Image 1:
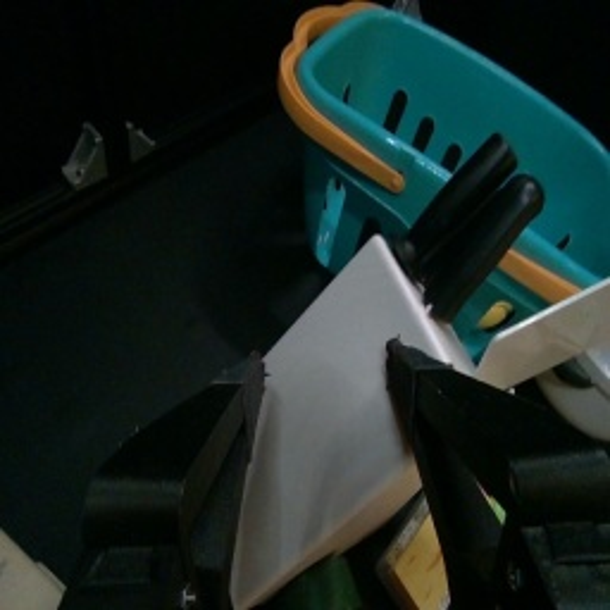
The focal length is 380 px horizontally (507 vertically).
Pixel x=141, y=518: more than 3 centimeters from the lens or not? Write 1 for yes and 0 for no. 1
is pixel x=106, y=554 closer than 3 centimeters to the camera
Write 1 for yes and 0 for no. 0
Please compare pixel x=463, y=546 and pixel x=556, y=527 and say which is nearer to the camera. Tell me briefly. It's pixel x=556, y=527.
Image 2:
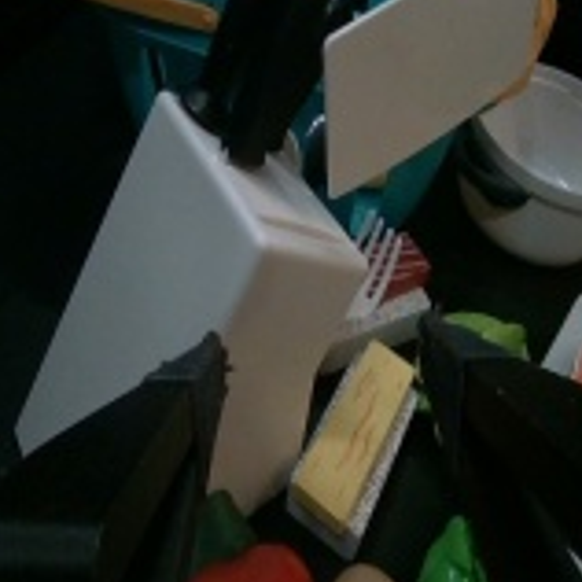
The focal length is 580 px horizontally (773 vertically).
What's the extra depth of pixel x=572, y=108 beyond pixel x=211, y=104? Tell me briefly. Just about 22.8 centimeters.
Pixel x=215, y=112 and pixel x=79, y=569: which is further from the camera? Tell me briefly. Pixel x=215, y=112 sits farther back.
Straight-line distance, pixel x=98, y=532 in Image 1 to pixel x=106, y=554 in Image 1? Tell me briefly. About 0.3 centimeters.
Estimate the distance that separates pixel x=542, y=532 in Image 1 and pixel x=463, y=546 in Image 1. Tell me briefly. Around 3.5 centimeters.
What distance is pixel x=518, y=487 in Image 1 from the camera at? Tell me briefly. 6.9 centimeters, roughly.
